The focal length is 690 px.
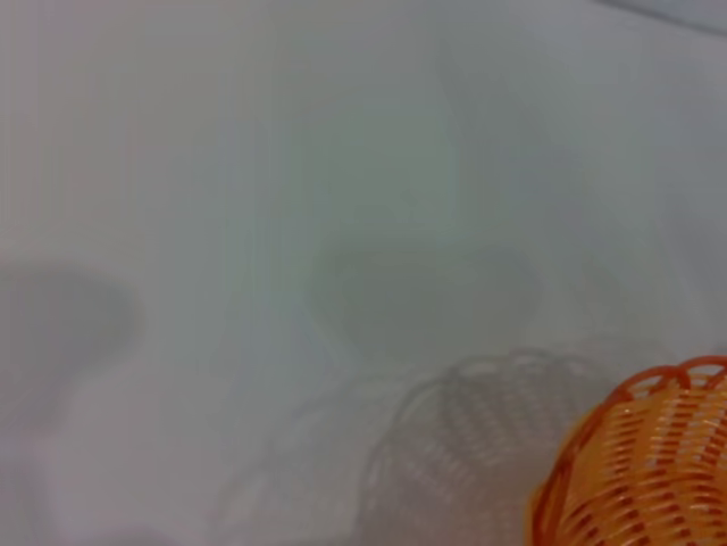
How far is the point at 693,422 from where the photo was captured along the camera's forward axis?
27.8 centimetres

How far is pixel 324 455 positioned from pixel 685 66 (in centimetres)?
39.6

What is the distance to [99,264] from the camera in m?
0.218

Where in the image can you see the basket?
[648,468]

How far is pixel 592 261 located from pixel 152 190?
219 mm

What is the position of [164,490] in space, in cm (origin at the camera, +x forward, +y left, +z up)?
(20.4, 5.6, -6.3)

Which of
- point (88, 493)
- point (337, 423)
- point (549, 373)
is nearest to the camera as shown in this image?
point (88, 493)

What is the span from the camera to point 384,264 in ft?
0.909

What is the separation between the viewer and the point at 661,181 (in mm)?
408

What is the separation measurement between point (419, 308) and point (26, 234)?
144 millimetres

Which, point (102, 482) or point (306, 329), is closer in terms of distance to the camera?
point (102, 482)

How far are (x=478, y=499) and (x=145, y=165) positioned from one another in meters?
0.171

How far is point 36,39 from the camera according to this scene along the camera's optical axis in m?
0.234

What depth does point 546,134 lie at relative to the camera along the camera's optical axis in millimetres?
366

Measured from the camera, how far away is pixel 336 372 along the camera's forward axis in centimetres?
24.8

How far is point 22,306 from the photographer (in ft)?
0.663

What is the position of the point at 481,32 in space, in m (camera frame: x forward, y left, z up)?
(0.367, -0.066, 0.128)

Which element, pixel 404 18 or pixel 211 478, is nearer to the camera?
pixel 211 478
